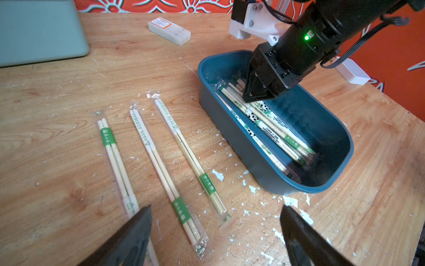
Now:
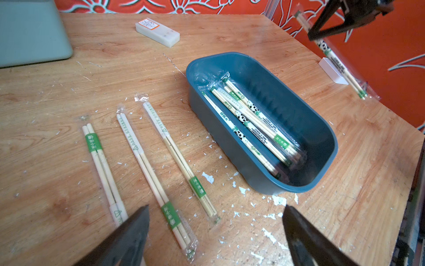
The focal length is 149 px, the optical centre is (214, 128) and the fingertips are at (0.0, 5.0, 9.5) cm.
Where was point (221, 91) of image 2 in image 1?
[231, 90]
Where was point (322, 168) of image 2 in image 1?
[337, 169]
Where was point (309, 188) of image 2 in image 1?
[322, 190]
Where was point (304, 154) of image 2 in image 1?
[315, 155]
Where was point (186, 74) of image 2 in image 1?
[197, 72]
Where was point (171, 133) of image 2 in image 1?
[182, 130]
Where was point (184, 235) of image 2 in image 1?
[194, 230]
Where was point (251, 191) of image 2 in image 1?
[262, 190]
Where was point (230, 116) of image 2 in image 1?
[241, 114]
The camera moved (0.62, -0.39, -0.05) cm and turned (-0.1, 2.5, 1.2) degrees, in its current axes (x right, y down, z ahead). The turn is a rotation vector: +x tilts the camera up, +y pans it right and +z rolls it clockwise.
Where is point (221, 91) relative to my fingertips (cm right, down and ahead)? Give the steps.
Match in image 1: (231, 90)
Lens distortion: small
Without the rotation = (231, 90) rotated by (0.1, -2.5, -1.2) degrees = (224, 90)
Parallax in x = 224 - 221 = 3 px, too small to triangulate
Depth by eye ≈ 31.3 cm
Right of the camera ≈ 1.6 cm
Down from the camera ≈ -7.3 cm
Offset = (right, down, depth) - fingertips = (1.6, -7.3, 31.3) - (0.0, 5.0, 9.5) = (1.6, -12.3, 21.8) cm
If I closed now, would that point be between the fingertips? no
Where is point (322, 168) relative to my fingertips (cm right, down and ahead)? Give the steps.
Match in image 1: (337, 169)
Lens distortion: small
Without the rotation = (337, 169) rotated by (0.1, -2.5, -1.2) degrees = (327, 165)
Parallax in x = 327 - 322 = 5 px, too small to triangulate
Depth by eye ≈ 18.9 cm
Right of the camera ≈ 13.7 cm
Down from the camera ≈ 4.7 cm
Offset = (right, down, depth) - fingertips = (13.7, 4.7, 18.9) - (0.0, 5.0, 9.5) = (13.7, -0.3, 9.4) cm
If I closed now, would that point be between the fingertips? no
